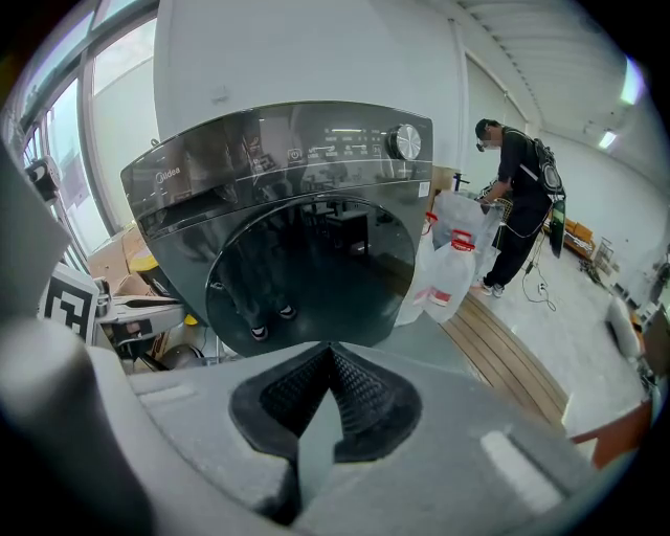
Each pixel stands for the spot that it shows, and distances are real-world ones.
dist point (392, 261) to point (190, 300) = 18 inches
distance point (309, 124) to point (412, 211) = 11 inches
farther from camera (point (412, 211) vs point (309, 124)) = point (412, 211)
